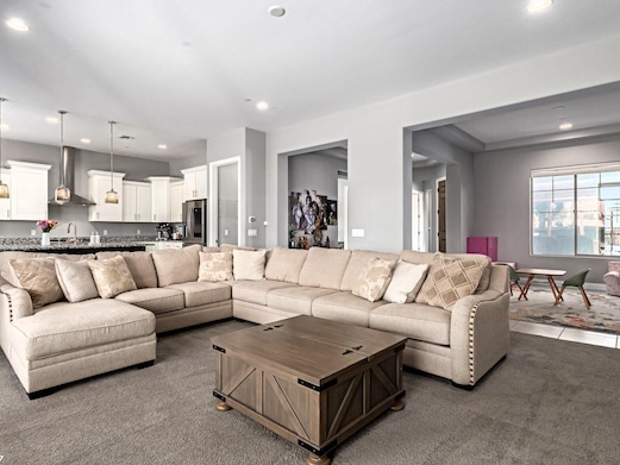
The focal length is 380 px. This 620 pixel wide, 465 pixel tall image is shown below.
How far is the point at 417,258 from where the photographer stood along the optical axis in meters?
3.88

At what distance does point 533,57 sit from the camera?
13.6 ft

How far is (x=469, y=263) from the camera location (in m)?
3.40

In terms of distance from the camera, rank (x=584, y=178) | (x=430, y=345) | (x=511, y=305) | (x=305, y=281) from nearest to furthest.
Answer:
(x=430, y=345) < (x=305, y=281) < (x=511, y=305) < (x=584, y=178)

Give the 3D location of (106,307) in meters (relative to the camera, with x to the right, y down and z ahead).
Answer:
(-1.72, 0.63, 3.12)

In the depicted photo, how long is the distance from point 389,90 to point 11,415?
16.1 feet

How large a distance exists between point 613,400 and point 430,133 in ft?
16.2

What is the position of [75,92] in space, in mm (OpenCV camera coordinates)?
(-2982, -1785, 4666)

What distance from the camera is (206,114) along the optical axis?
5.80 meters

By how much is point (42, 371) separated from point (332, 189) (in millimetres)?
7020

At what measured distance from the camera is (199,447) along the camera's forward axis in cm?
196

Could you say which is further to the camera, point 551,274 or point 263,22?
point 551,274

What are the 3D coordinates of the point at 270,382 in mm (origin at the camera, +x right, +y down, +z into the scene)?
(-218, 816, 2088)

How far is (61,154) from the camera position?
299 inches

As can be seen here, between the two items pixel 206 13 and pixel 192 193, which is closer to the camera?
pixel 206 13

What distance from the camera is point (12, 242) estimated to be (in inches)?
277

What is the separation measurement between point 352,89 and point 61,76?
3.45 meters

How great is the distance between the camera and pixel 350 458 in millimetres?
1924

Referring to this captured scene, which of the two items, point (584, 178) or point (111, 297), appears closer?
point (111, 297)

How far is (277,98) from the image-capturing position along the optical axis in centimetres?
515

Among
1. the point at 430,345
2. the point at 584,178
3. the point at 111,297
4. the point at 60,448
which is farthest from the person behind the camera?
the point at 584,178

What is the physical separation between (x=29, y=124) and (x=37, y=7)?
13.5 feet

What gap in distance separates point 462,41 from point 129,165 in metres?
7.87
